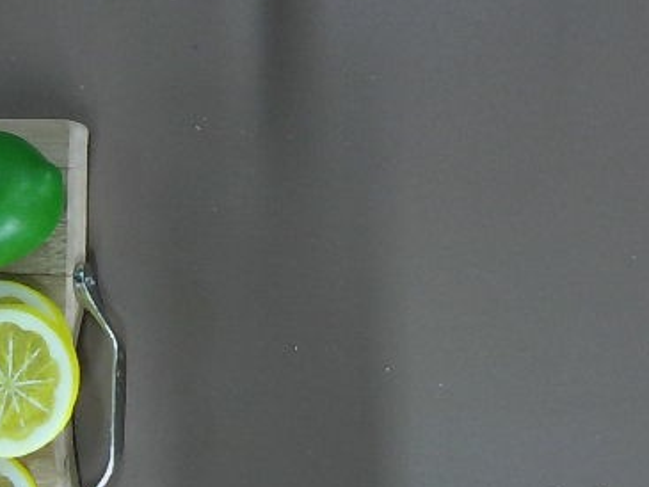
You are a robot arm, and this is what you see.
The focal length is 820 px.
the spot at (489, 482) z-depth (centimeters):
33.5
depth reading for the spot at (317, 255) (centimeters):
34.4
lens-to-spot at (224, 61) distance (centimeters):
34.8
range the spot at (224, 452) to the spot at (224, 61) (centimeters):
16.6
